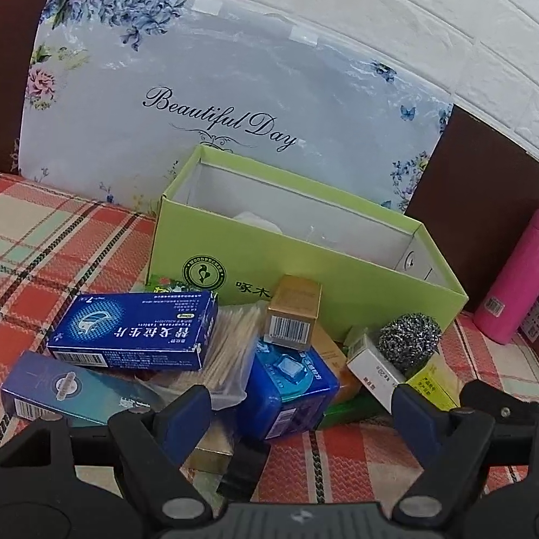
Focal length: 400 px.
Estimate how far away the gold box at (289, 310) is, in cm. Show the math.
Real span ≈ 3.2 cm
Edges: (268, 305), (317, 318)
Apparent span = √((317 − 268)² + (318 − 305)²) = 51 px
Depth = focal length × real span ÷ apparent span = 400 × 3.2 ÷ 51 = 25.1 cm
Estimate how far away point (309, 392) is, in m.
0.238
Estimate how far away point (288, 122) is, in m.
0.406
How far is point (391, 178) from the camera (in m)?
0.449
